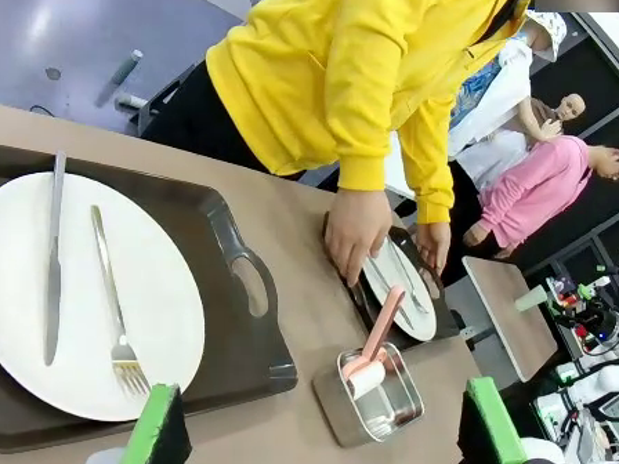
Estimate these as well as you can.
**closer to camera: point [199, 194] or point [433, 327]?**
point [199, 194]

**closer to camera: point [7, 71] or point [239, 410]?**
point [239, 410]

**closer to camera: point [149, 242] or point [355, 276]?**
point [149, 242]

**What depth does the camera see point [4, 327] at in cm?**
34.6

**Measure how far point [4, 327] and point [7, 71] are from each other. Use cm.**
172.3

**Could you tell me how far apart point [199, 194] and point [149, 242] really are in cm?**
13.2

